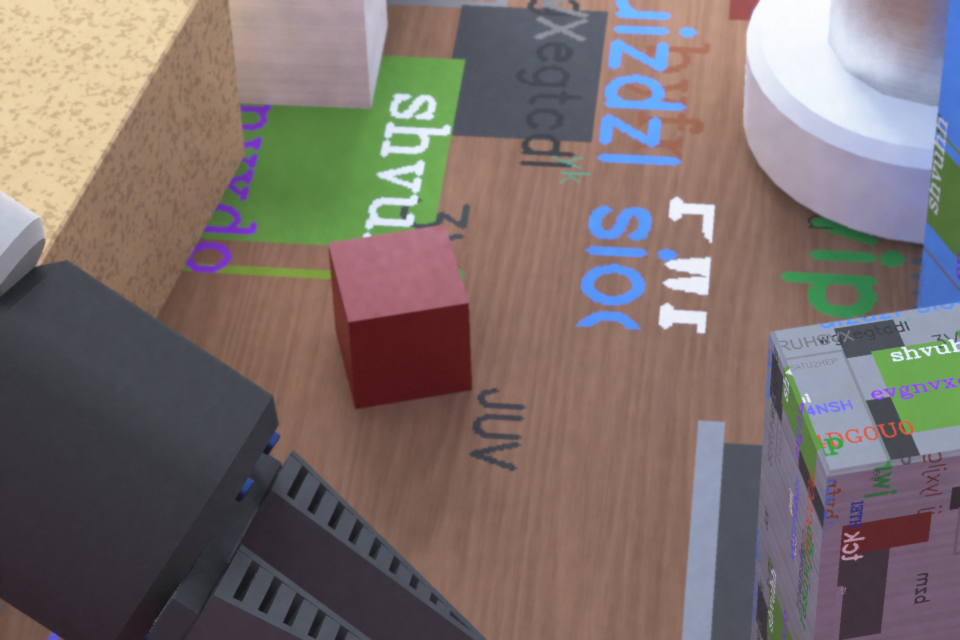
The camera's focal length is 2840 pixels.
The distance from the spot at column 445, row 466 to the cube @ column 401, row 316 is 4.1 cm.
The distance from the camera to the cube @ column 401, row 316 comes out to 74.4 cm.
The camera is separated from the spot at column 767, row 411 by 54.0 cm.
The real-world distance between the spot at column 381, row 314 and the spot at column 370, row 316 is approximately 0.3 cm.
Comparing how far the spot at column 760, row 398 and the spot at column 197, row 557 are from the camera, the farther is the spot at column 760, row 398.
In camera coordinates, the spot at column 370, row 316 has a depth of 74.2 cm.
